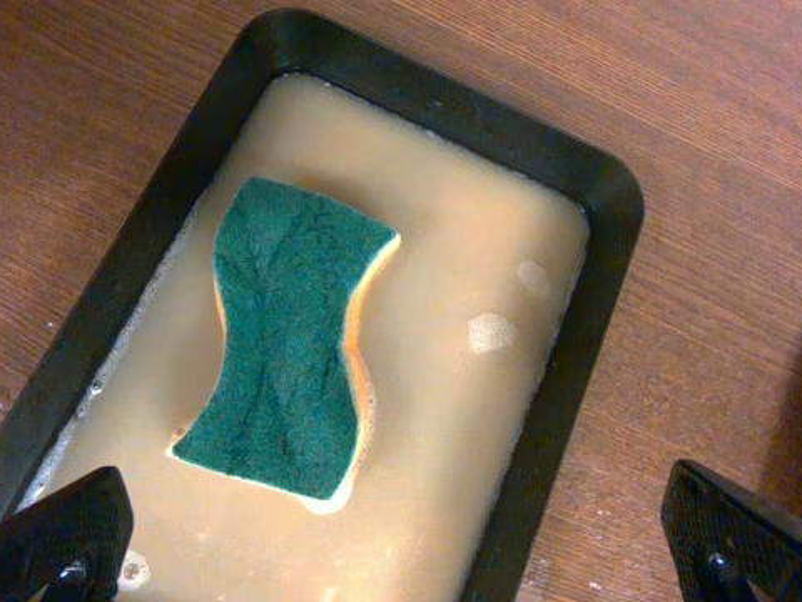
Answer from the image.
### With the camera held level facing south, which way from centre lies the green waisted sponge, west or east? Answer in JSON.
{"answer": "east"}

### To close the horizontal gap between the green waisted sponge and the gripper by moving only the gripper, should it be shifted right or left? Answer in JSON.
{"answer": "left"}

